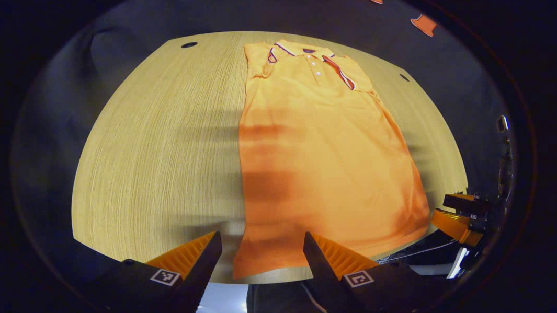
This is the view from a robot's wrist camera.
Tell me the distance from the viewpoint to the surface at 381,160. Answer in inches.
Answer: Around 9.2 inches.
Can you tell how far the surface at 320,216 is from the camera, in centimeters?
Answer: Around 18.5 centimeters.
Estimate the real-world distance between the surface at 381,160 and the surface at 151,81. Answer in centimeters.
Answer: Around 51.3 centimeters.
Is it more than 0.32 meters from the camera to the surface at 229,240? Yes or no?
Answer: no
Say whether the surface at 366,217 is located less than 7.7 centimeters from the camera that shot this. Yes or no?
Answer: no
